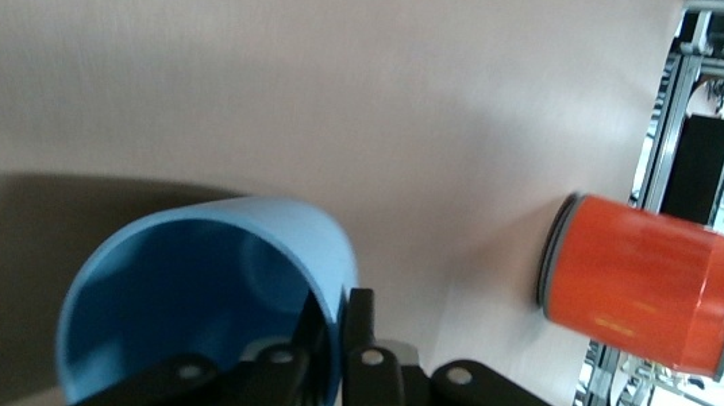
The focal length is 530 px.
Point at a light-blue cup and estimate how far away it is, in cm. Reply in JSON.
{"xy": [211, 278], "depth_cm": 20.4}
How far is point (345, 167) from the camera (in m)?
0.280
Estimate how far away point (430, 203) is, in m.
0.361
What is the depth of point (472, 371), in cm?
11.2
